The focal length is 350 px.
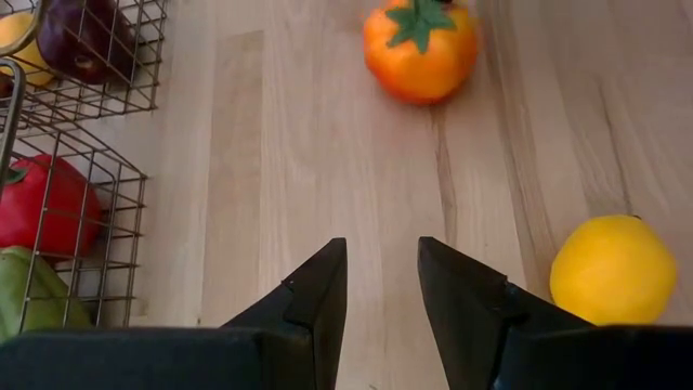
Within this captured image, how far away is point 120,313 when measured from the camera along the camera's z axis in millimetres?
278

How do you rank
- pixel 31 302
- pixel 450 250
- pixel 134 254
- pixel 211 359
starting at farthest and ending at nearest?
pixel 134 254
pixel 31 302
pixel 450 250
pixel 211 359

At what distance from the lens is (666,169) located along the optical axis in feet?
0.750

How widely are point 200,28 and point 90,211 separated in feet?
0.645

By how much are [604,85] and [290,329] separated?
293mm

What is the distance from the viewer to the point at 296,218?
270 mm

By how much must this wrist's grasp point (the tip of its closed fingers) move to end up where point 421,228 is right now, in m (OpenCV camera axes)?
(0.041, 0.002, 0.140)

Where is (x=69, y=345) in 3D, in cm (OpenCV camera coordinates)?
(-2.8, 1.5, 3.5)

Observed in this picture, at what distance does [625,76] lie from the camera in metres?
0.249

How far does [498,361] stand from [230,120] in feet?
0.962

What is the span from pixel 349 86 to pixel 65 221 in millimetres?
241

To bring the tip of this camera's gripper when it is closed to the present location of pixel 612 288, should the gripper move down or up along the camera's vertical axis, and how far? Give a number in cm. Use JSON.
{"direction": "down", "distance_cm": 2.7}

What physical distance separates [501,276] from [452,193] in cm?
18.0

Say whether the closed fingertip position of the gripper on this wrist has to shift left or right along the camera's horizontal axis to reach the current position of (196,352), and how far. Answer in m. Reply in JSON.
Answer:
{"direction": "left", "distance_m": 0.025}

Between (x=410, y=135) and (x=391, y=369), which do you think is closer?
(x=391, y=369)

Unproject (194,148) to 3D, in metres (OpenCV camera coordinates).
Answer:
(-0.135, -0.043, 0.305)

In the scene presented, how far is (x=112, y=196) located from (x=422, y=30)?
0.289m

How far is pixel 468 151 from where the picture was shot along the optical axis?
258 millimetres

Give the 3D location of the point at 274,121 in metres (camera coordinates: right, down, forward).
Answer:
(-0.063, -0.064, 0.296)

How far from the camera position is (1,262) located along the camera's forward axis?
0.730 feet

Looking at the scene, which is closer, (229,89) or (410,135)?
(410,135)

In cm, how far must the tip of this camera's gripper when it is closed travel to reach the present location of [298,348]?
6.1

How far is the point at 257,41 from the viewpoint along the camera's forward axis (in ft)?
1.056

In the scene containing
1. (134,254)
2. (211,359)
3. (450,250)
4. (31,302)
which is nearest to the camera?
(211,359)

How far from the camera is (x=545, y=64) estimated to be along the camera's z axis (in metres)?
0.263

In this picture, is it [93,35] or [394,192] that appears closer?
[394,192]

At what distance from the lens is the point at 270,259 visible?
26.5 centimetres
